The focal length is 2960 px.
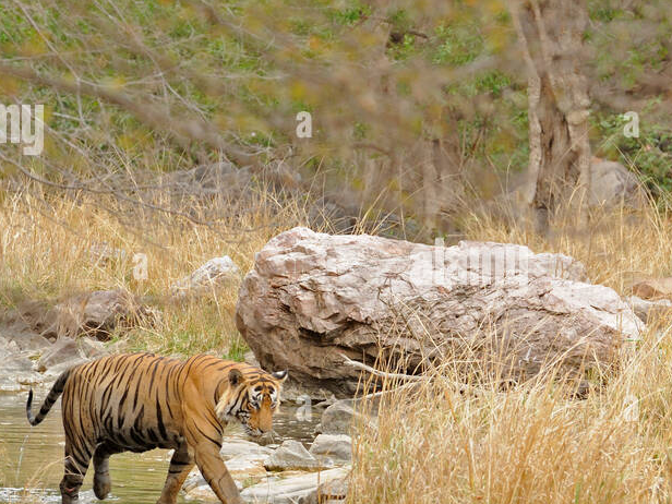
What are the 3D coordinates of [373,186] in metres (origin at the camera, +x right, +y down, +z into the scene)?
(0.37, -0.65, 29.05)

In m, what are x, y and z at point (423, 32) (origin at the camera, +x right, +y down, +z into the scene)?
(0.99, -2.49, 33.55)

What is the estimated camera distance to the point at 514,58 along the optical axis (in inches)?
1259

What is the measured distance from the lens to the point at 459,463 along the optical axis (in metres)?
11.6

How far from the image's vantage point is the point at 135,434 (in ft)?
47.6

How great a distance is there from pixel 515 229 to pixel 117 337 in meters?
3.68

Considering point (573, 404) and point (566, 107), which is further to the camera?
point (566, 107)

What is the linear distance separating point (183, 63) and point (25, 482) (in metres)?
7.92

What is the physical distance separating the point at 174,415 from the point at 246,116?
5949 millimetres

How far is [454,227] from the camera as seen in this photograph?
2976 cm

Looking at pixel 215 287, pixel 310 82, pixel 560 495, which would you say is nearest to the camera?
pixel 310 82

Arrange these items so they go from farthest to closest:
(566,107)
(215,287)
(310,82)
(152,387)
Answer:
(566,107), (215,287), (152,387), (310,82)

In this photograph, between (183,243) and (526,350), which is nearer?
(526,350)

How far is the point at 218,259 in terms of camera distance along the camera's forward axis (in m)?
26.7

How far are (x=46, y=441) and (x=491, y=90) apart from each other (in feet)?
56.4

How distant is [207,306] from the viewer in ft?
82.8

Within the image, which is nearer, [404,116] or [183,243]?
[404,116]

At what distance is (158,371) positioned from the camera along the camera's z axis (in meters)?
14.6

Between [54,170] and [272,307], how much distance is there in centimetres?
1158

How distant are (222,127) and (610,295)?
8.56 metres

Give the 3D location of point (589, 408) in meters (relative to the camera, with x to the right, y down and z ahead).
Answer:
(1.10, 0.68, 12.84)

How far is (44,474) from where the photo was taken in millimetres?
15939

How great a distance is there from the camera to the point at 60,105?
10.3 metres
